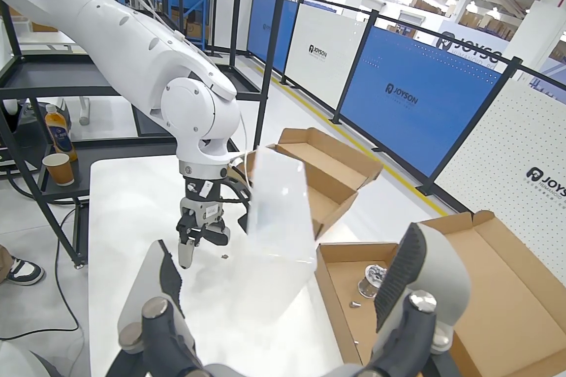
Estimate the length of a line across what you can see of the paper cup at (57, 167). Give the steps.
Real size ≈ 11.3 cm
Edges: (54, 153), (61, 186)
Apparent size = √((61 - 54)² + (186 - 153)²) = 34 px
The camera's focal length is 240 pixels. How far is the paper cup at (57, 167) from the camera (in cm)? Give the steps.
Depth = focal length · real size / apparent size = 240 · 11.3 / 34 = 79.8 cm
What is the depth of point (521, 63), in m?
1.42
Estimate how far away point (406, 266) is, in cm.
8.9
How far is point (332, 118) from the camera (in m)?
2.77
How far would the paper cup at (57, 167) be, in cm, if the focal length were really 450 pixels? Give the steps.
Depth = focal length · real size / apparent size = 450 · 11.3 / 34 = 149.6 cm
